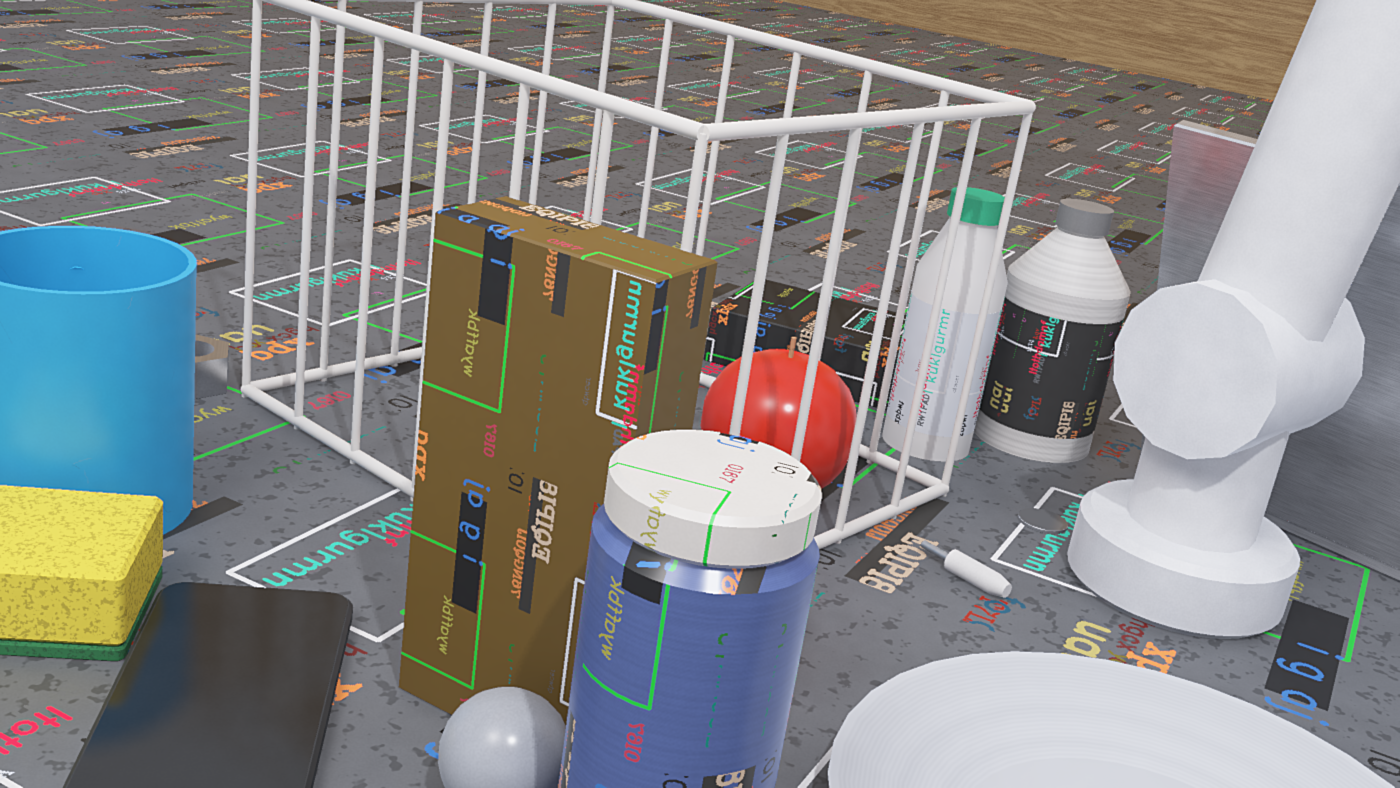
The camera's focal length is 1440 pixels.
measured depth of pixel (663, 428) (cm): 46
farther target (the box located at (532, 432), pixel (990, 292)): pixel (990, 292)
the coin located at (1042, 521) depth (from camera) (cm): 74
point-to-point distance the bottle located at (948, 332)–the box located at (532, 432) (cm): 37
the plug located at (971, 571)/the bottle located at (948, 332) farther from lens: bottle
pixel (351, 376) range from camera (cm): 80
